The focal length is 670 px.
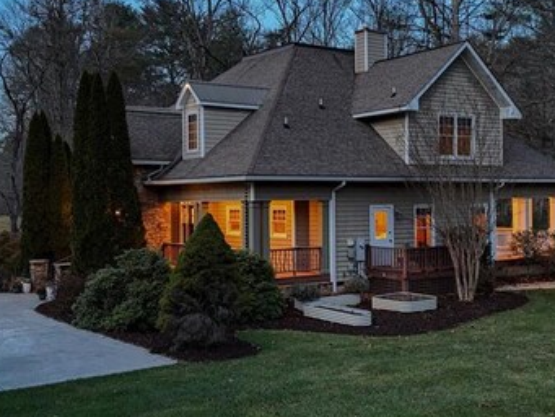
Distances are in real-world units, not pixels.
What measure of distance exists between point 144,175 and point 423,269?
834cm

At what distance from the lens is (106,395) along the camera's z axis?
7.90 meters

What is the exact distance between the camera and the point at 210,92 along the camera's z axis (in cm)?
1782

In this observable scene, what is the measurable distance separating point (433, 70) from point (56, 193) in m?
11.5

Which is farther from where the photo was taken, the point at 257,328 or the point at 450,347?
the point at 257,328

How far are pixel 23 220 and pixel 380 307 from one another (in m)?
11.2

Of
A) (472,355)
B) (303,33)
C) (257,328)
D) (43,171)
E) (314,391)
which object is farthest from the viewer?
(303,33)

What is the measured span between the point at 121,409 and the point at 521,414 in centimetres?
409

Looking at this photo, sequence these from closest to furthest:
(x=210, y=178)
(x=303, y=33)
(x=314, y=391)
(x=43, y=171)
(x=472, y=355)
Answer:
(x=314, y=391) → (x=472, y=355) → (x=210, y=178) → (x=43, y=171) → (x=303, y=33)

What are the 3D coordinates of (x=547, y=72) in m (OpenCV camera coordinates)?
(11.98, -6.02, 29.35)

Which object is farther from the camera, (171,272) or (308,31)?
(308,31)

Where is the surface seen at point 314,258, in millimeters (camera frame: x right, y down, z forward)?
(933, 1228, 16626)

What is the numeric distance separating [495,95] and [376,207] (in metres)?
5.25

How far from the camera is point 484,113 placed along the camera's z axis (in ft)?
62.6

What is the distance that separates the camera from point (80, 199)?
16387 mm

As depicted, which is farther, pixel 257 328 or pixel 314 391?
pixel 257 328

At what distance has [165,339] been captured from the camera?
10.8 metres

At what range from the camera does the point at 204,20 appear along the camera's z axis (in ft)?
103

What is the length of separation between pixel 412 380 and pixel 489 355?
6.24 ft

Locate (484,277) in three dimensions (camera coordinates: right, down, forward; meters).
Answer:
(4.79, 1.60, 15.48)

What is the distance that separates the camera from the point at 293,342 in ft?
35.7

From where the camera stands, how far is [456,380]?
7993 mm

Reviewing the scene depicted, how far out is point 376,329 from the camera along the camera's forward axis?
38.9 feet
